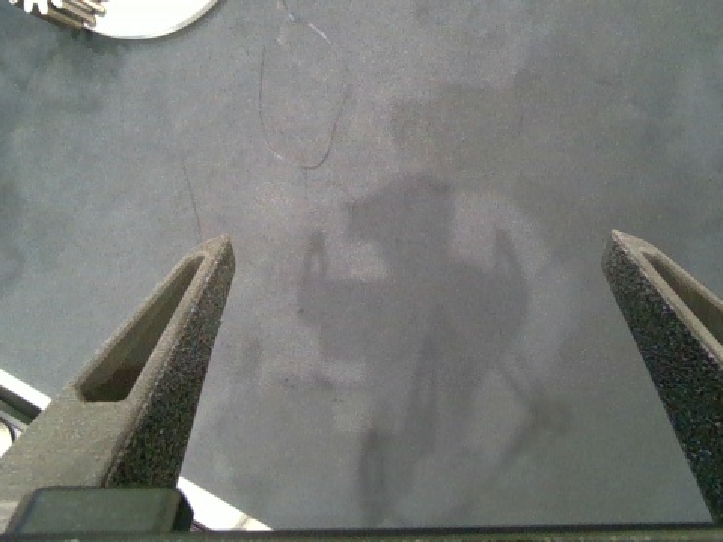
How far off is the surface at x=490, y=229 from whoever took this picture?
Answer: 269 millimeters
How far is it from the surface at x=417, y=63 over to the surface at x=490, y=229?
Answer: 97 millimeters
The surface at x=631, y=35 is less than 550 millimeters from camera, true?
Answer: yes
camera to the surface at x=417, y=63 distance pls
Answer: 259 millimeters
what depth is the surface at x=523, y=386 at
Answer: 283 millimeters
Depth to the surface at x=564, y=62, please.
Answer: 251 millimeters
